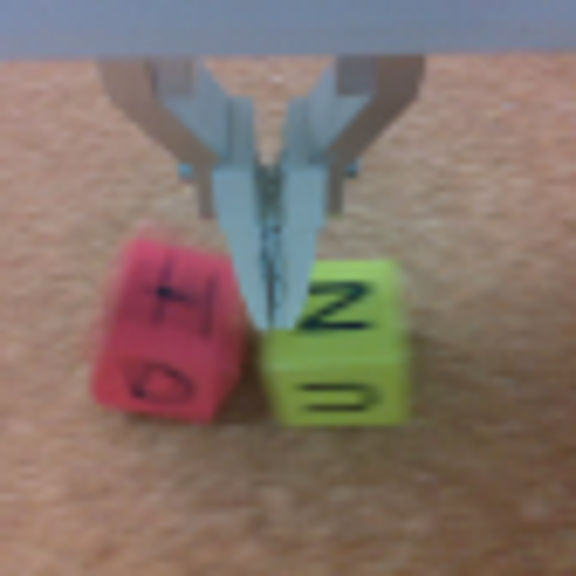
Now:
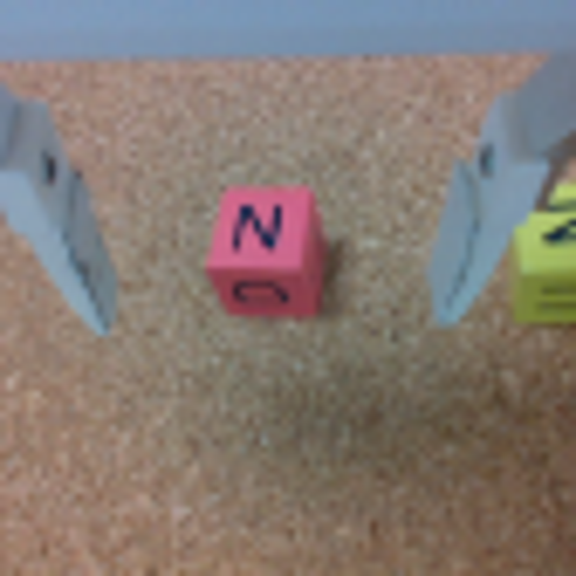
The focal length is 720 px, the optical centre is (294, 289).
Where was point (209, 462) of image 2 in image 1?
out of view
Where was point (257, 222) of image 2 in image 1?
out of view
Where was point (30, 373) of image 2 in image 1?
out of view
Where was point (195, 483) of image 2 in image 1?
out of view
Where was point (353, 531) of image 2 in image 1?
out of view
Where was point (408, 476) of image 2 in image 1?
out of view
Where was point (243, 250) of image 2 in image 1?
out of view
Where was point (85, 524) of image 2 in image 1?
out of view
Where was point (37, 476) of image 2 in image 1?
out of view
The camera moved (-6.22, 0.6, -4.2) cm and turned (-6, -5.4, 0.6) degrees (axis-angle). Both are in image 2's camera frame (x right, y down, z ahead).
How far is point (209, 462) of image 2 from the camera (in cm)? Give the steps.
Same point in image 1: out of view, so can't triangulate
Depth: about 25.0 cm
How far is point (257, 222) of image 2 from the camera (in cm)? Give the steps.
Same point in image 1: out of view, so can't triangulate
Depth: about 25.5 cm
